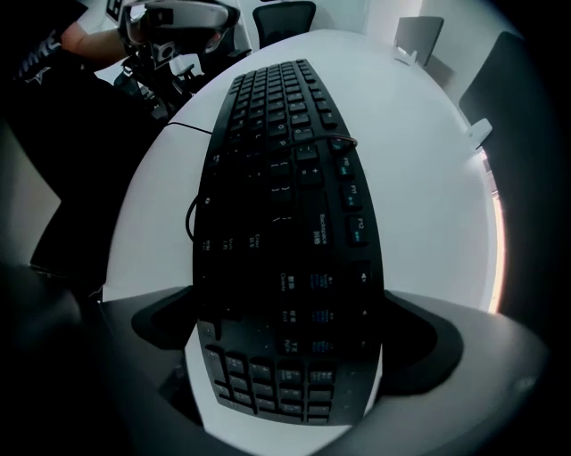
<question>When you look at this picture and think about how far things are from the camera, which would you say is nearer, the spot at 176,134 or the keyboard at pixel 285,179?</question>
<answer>keyboard at pixel 285,179</answer>
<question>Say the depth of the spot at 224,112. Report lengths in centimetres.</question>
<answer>13</answer>
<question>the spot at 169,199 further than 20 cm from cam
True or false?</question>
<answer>False.</answer>
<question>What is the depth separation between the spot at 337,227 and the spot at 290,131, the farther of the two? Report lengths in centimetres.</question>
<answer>2</answer>
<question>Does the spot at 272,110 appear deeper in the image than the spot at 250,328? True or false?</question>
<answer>True.</answer>
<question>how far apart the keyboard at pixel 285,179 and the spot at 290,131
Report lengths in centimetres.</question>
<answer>6</answer>
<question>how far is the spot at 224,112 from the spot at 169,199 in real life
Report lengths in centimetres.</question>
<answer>13</answer>
